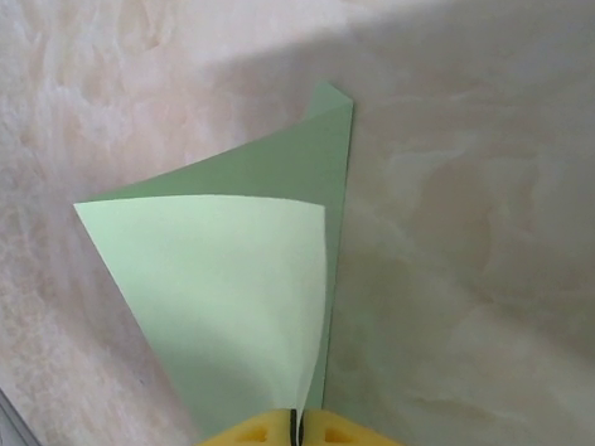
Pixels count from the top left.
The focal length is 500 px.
Is the camera more than 120 mm away from pixel (87, 199)?
(1) No (2) Yes
=> (2) Yes
From where the camera is, is pixel (66, 248) the more distant one compared to pixel (523, 108)?
(1) No (2) Yes
=> (2) Yes
Report the depth value at pixel (502, 242).
(1) 52 mm (2) 111 mm
=> (2) 111 mm
Give me the range from the camera to pixel (469, 364).
(1) 121 mm (2) 258 mm
=> (1) 121 mm
Let me know the depth of pixel (127, 8).
(1) 129 mm (2) 214 mm (3) 77 mm (4) 46 mm
=> (2) 214 mm
please estimate depth for pixel (9, 400)
(1) 337 mm (2) 991 mm (3) 1700 mm (4) 578 mm
=> (4) 578 mm
How far is pixel (66, 248) to pixel (502, 242)?
(1) 2404 mm (2) 294 mm (3) 1193 mm (4) 592 mm
=> (2) 294 mm
